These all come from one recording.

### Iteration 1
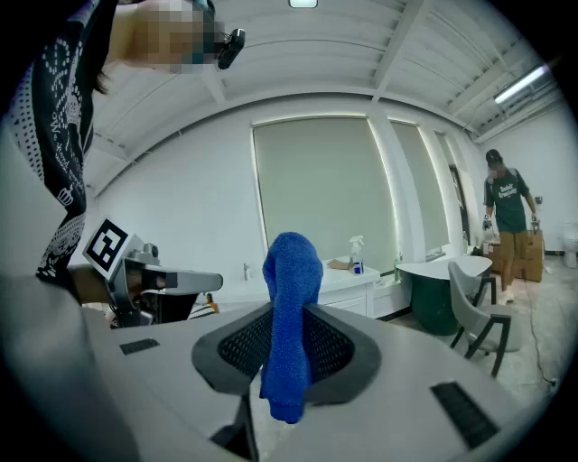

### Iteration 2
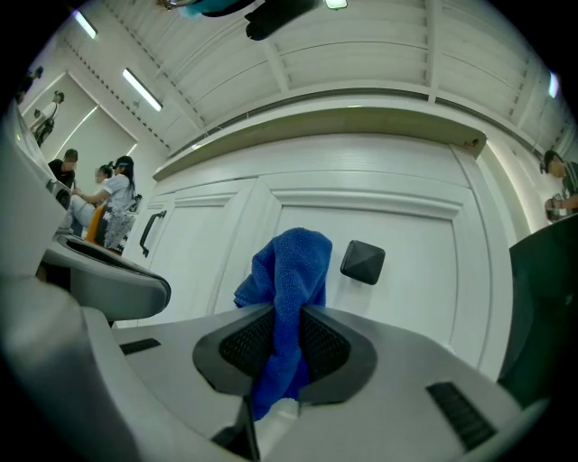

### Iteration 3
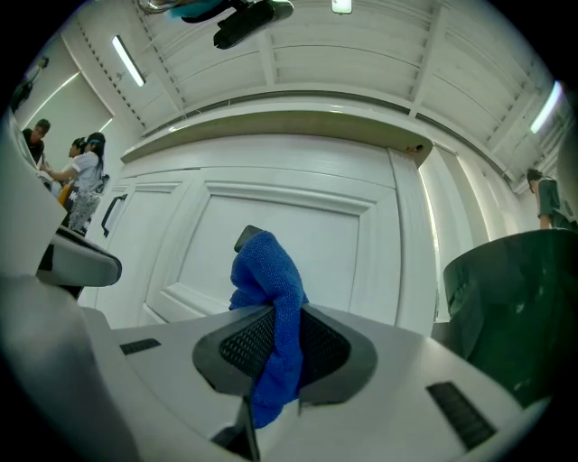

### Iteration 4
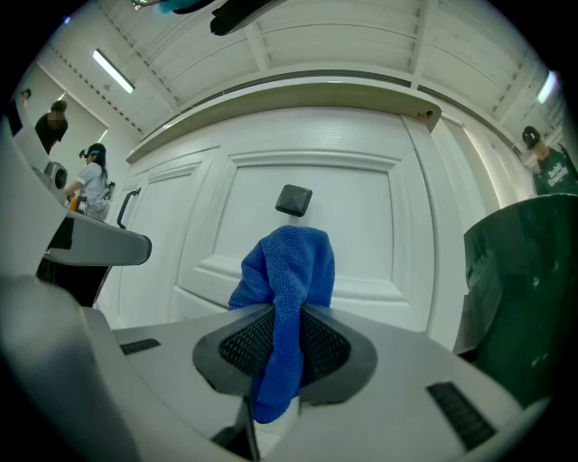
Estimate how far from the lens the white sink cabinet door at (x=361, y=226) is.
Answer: 4.9 in
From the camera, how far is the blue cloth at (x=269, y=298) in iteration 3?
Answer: 4.0 in
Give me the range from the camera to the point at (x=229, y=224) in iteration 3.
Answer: 6.1 in
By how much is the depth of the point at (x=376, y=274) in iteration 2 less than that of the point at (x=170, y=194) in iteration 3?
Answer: 3.9 in
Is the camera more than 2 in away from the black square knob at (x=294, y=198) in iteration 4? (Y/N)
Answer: Y
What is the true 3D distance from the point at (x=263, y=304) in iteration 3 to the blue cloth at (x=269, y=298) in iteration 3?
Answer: 0.3 in
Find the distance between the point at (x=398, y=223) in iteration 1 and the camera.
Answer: 54.0 in
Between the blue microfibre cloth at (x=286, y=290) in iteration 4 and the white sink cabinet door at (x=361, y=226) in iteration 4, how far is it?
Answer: 3.7 in
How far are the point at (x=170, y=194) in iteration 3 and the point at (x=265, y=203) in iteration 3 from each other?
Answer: 7.3 in
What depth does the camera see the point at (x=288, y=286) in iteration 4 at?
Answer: 3.9 in
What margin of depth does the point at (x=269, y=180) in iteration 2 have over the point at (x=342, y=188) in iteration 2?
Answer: 1.5 in
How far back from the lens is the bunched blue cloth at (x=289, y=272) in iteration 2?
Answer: 4.0 in
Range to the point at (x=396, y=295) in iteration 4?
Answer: 3.9 in
